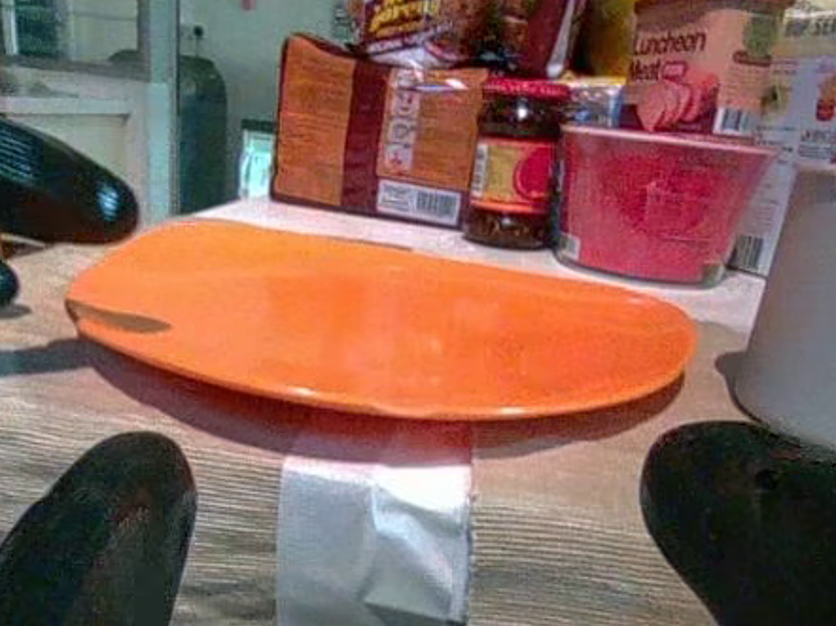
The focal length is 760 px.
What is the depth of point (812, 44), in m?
0.471
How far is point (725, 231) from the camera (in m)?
0.459
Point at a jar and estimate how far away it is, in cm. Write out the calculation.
Position in the image: (521, 110)
Edges: (475, 157), (552, 168)
Size in the image = sqrt((552 - 475)^2 + (168 - 157)^2) = 78 px
Real size ≈ 5.4 cm
Distance from the camera = focal length * real size / size in the image = 760 * 5.4 / 78 = 52.6 cm
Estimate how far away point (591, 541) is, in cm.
17.6
